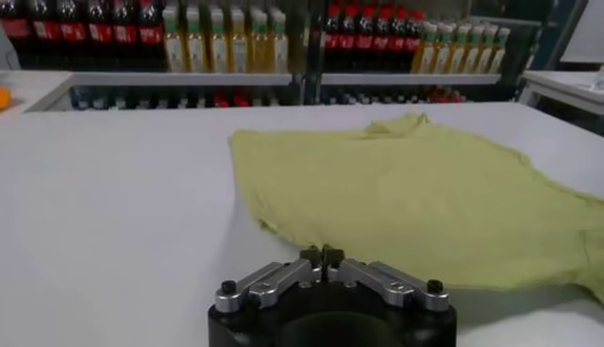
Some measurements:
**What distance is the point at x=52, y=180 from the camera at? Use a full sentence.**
The range from the camera to the point at x=52, y=180 is 40.6 cm.

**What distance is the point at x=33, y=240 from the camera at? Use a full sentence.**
The range from the camera to the point at x=33, y=240 is 32.2 cm.

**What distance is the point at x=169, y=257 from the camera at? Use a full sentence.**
The range from the camera to the point at x=169, y=257 is 32.0 cm.

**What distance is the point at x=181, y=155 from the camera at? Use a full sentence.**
The range from the camera to the point at x=181, y=155 is 48.7 cm.

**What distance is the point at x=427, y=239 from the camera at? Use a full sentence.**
The range from the camera to the point at x=427, y=239 is 36.9 cm.

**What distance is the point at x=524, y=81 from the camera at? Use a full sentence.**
The range from the camera to the point at x=524, y=81 is 129.1 cm.

